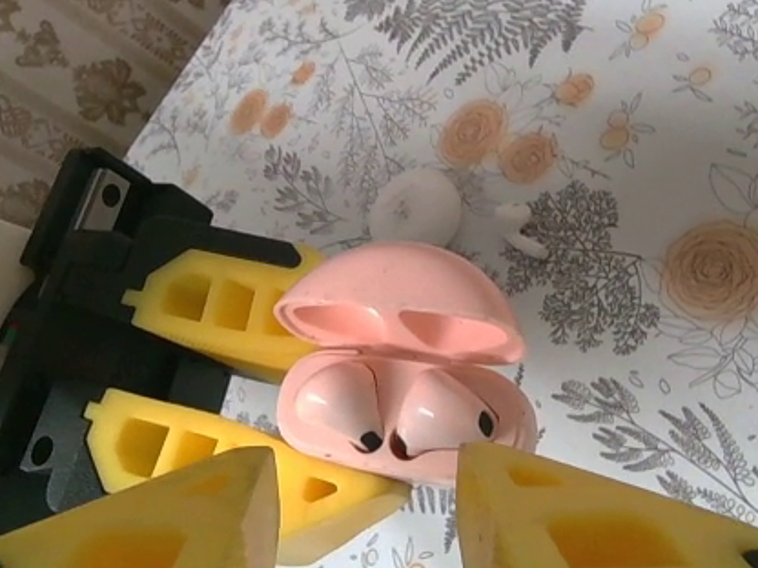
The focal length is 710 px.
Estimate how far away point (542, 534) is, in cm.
6.7
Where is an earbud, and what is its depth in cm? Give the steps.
Location: (339, 397)
Endpoints: (307, 379), (380, 417)
Size in the image = √((380 - 307)² + (417 - 379)²) = 82 px
Real size ≈ 1.5 cm
Depth = focal length × real size / size in the image = 710 × 1.5 / 82 = 13.0 cm
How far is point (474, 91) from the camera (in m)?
0.384
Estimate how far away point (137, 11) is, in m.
0.685
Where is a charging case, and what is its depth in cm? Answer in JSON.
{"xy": [409, 308], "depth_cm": 12.1}
